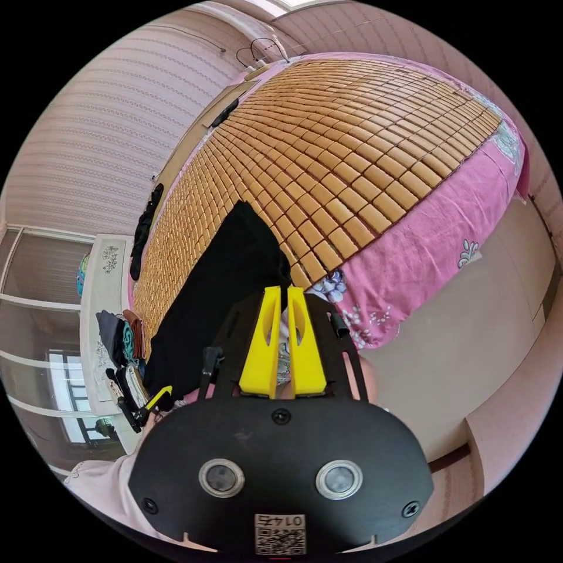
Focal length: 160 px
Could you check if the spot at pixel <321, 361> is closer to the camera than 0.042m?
No.
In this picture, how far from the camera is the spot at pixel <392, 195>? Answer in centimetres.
The camera is 14.3cm from the spot at pixel <392, 195>.
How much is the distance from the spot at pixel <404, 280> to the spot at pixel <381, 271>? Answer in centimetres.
It comes to 2.8cm.
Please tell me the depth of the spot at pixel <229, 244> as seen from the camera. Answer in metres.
That's 0.279m.
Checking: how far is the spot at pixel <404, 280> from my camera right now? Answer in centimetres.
Its depth is about 14.5cm.
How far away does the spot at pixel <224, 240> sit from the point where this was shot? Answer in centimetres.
Estimated at 28.8cm.
